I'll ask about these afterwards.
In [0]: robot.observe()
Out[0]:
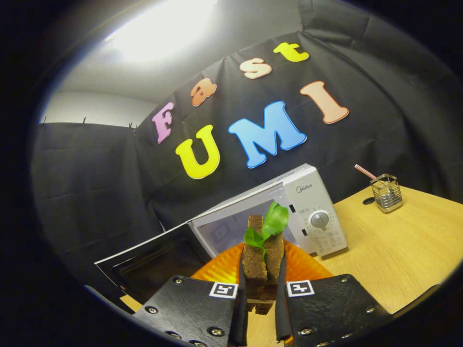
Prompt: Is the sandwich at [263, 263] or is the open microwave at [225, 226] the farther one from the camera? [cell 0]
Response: The open microwave

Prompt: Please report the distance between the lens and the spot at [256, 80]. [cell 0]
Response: 79.1 cm

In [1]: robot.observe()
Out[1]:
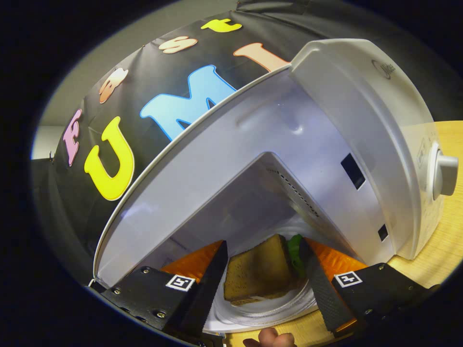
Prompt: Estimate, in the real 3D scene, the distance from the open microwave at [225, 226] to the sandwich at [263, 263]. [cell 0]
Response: 51.6 cm

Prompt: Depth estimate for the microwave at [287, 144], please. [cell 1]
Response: 6.8 cm

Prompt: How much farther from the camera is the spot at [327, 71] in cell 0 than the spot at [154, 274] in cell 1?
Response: 50.7 cm

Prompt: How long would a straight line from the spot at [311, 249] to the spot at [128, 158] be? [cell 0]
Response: 141.7 cm

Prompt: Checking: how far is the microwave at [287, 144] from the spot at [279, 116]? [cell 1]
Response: 1.6 cm

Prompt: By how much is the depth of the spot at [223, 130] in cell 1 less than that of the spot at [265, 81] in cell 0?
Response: 69.8 cm

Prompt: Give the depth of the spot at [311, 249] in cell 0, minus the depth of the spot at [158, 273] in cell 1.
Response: 24.8 cm

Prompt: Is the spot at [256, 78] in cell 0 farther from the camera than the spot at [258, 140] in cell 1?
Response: Yes

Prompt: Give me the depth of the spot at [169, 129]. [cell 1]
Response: 50.1 cm

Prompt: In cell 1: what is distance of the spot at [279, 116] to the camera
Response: 6.5 cm

